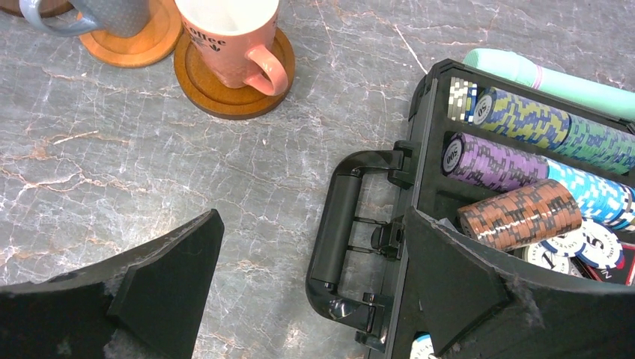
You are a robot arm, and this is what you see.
What distance is the spot at (x=443, y=159) from the camera at?
A) 27.4 centimeters
B) 17.5 centimeters
Answer:
A
what's the real distance the spot at (x=365, y=279) to the spot at (x=135, y=133)
A) 23.3 centimeters
B) 35.2 centimeters
Answer:
A
Need depth of the spot at (x=589, y=120) from the camera.
A) 27.2 centimeters
B) 13.7 centimeters
Answer:
A
What's the straight distance from the spot at (x=443, y=159) over to the spot at (x=589, y=120)?
A) 12.8 centimeters
B) 28.0 centimeters
C) 5.9 centimeters
Answer:
A
